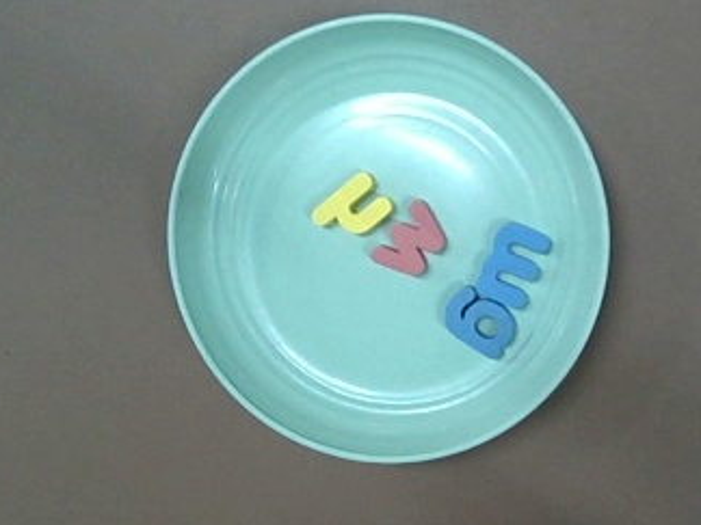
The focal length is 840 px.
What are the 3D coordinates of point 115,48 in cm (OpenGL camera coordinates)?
(-11.2, 10.3, -42.9)

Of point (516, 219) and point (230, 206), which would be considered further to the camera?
point (230, 206)

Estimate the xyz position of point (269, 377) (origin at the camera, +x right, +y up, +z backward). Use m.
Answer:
(-0.037, -0.054, -0.403)

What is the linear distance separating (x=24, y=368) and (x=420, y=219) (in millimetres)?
220

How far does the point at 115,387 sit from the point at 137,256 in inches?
2.68

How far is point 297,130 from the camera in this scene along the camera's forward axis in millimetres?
401

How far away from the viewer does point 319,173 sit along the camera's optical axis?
1.317ft

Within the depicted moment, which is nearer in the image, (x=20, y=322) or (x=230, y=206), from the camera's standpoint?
(x=230, y=206)

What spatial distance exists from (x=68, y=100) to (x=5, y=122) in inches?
1.40

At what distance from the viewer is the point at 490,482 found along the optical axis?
0.395 metres

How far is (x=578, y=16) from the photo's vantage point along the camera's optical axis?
0.373 m

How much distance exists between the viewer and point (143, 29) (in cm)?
42.5

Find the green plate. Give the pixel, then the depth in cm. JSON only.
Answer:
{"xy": [314, 355], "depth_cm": 40.5}

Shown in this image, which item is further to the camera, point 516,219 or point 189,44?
point 189,44

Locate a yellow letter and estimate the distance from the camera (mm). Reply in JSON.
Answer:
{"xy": [353, 204], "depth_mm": 395}

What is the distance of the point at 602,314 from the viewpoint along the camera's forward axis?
14.85 inches

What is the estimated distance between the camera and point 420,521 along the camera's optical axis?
0.404m

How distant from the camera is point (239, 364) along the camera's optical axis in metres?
0.402

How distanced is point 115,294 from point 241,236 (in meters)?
0.076
